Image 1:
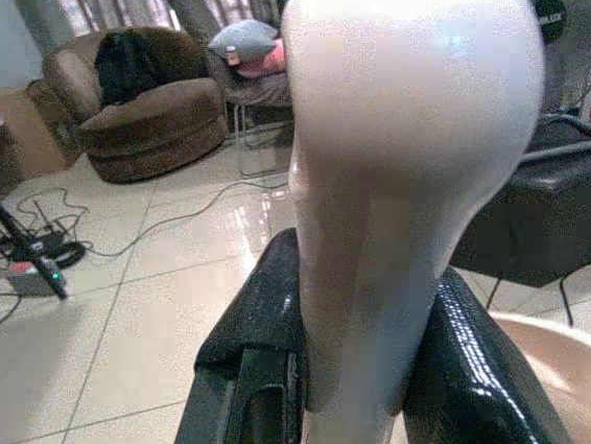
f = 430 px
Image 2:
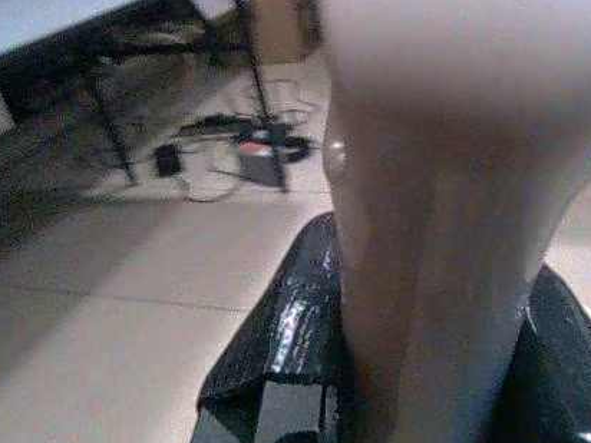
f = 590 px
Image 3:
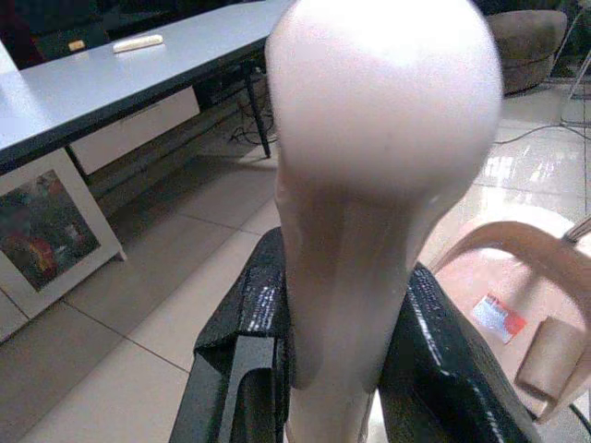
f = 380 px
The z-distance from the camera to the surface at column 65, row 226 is 47 inches.
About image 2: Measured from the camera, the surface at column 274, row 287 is 3 inches away.
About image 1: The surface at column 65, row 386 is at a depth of 42 inches.
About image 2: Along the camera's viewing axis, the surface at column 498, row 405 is 3 inches out.
